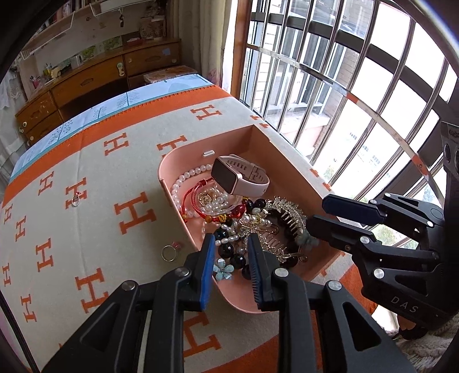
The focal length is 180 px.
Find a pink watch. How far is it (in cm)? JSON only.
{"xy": [241, 176], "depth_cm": 16.6}
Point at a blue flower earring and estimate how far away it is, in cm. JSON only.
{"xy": [224, 271], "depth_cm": 14.6}
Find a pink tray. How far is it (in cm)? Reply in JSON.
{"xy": [258, 143], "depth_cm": 21.7}
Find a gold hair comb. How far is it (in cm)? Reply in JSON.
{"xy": [297, 216], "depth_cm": 17.1}
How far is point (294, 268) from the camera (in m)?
0.156
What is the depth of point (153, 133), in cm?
26.4
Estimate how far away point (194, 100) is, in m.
0.331
